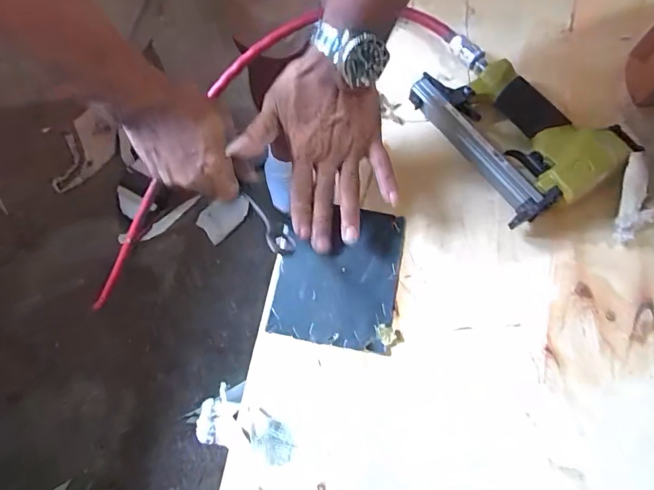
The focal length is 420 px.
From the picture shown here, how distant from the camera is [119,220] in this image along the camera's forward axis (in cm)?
96.6

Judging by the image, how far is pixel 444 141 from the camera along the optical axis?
454 mm

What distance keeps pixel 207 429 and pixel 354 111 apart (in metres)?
0.304

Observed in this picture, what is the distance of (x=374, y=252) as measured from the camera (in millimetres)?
413

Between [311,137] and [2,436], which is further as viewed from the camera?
[2,436]

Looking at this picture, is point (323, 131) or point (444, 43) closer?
point (323, 131)

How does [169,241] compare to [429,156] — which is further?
[169,241]

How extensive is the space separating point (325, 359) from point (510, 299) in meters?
0.182

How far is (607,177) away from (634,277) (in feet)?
0.328

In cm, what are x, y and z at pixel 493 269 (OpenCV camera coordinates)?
(16.1, 2.4, 40.7)

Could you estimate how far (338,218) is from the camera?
404 mm

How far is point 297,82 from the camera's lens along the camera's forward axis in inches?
14.45

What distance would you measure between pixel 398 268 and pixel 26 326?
0.952 m

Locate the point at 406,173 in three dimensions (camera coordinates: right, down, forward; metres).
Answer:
(0.085, -0.077, 0.448)

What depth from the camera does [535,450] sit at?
0.354m

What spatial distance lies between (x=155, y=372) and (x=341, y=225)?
67.2 cm

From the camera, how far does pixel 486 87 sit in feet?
1.488

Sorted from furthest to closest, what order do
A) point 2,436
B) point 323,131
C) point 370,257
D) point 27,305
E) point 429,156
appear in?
1. point 27,305
2. point 2,436
3. point 429,156
4. point 370,257
5. point 323,131

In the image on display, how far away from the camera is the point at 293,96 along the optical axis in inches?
14.52

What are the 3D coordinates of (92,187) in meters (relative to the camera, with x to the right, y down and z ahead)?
(-0.556, -0.137, 0.997)

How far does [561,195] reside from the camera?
0.398 meters

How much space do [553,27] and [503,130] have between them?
17.6cm

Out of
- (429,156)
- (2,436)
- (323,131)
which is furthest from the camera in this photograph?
(2,436)
